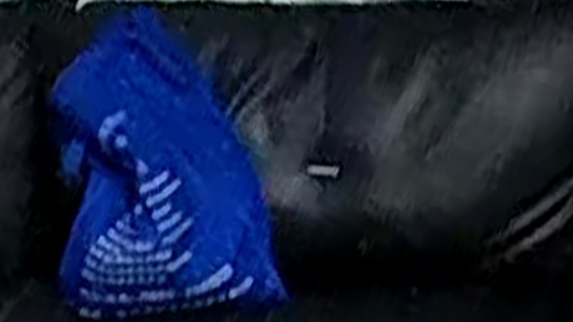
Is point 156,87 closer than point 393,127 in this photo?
Yes

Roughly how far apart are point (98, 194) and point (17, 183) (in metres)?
0.50

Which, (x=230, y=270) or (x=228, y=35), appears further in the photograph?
(x=228, y=35)

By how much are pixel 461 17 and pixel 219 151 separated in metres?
0.44

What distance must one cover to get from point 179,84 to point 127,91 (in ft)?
0.26

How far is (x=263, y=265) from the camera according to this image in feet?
5.83

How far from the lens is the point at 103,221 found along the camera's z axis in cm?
172.8

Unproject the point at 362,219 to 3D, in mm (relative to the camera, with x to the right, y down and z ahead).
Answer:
(122, 94, 2071)

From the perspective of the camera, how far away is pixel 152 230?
1703 millimetres

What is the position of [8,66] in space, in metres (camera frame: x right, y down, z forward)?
(-0.447, -0.152, 2.071)

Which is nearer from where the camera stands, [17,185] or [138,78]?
[138,78]

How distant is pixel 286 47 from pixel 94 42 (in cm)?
31.2

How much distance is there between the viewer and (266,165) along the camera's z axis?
2.01 meters

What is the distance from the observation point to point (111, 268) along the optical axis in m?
1.71

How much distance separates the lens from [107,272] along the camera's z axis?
1.71 metres

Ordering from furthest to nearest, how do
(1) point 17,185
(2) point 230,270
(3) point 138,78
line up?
1. (1) point 17,185
2. (3) point 138,78
3. (2) point 230,270

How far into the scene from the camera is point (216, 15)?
6.548 ft

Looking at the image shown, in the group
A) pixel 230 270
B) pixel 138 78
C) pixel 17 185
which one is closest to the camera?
pixel 230 270

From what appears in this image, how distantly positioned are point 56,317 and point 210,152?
34.4 cm

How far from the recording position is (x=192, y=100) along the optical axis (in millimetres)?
1937

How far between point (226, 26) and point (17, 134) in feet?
1.33

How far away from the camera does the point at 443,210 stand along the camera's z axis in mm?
2130

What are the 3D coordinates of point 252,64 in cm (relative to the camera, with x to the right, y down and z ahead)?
(-5.5, -15.4, 206.8)
